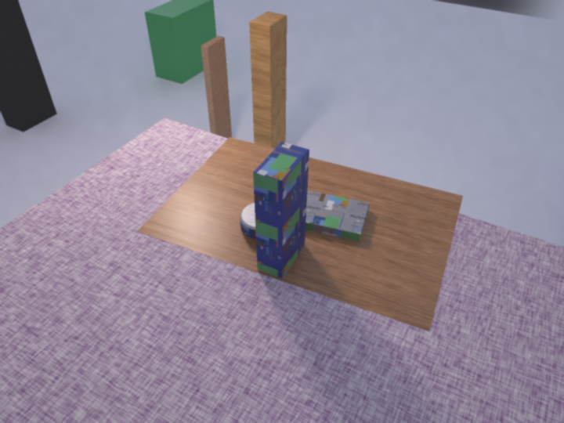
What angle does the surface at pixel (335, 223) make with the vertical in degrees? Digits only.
90
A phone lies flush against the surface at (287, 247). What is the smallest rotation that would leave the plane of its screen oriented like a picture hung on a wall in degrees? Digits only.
0
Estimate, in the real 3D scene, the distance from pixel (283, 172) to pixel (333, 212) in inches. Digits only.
10.6
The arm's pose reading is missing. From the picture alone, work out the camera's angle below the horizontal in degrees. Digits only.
41
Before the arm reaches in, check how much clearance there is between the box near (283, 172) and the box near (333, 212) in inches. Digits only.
1.3
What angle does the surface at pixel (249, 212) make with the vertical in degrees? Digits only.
90
